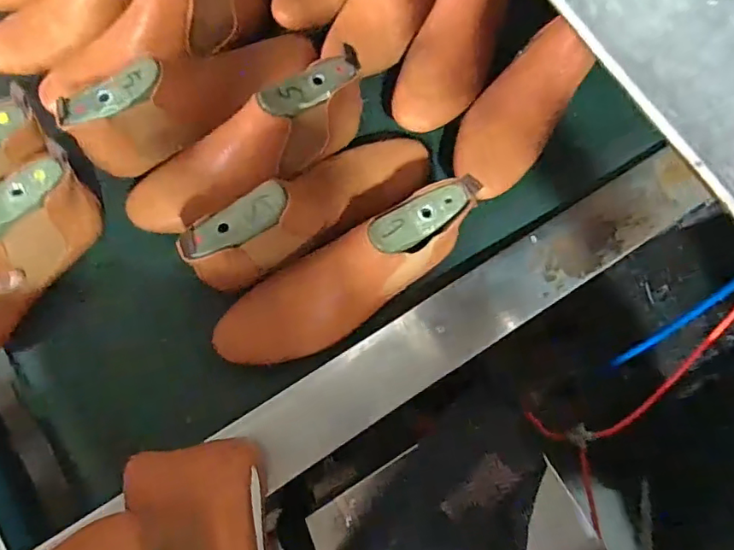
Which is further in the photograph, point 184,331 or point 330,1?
point 184,331

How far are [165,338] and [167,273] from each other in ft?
0.288

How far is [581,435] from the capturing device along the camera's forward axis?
901mm

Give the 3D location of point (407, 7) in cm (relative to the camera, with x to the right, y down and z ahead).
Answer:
(4.6, -31.3, 62.7)

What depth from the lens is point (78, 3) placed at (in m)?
0.631

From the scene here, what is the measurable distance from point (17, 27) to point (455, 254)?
1.952 ft

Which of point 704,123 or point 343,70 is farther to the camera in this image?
point 343,70

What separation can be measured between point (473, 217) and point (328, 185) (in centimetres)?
18.3

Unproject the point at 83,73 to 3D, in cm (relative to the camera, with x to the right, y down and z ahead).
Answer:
(-34.0, -24.2, 62.8)

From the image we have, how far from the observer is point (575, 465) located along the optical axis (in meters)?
0.892

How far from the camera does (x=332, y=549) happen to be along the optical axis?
551mm

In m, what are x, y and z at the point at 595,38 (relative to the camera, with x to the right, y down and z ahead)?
(0.119, -0.124, 0.283)

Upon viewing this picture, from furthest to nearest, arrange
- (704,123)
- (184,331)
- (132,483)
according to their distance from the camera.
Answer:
1. (184,331)
2. (132,483)
3. (704,123)

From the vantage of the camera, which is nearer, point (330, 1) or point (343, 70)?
point (343, 70)

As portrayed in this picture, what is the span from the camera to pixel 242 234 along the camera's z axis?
51.6 cm

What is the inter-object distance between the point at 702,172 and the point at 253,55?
0.569 metres

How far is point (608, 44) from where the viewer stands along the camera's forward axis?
0.278 meters

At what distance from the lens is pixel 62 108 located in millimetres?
532

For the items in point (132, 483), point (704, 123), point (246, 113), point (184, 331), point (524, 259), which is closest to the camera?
point (704, 123)

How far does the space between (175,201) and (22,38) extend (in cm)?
28.7

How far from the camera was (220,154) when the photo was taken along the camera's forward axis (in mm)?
586

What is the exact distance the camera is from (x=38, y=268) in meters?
0.556

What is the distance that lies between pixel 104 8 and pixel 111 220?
0.839 feet
